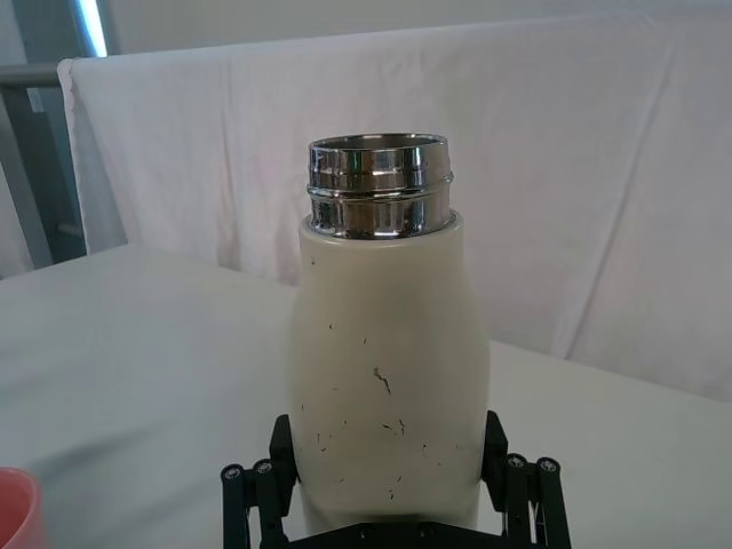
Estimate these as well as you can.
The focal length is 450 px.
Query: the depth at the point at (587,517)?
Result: 10.8 in
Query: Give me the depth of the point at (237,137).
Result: 25.9 in
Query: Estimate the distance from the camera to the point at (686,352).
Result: 16.9 in
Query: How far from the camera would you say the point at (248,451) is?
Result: 13.0 in
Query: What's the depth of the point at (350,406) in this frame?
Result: 5.2 in
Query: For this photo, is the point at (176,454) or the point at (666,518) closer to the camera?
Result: the point at (666,518)
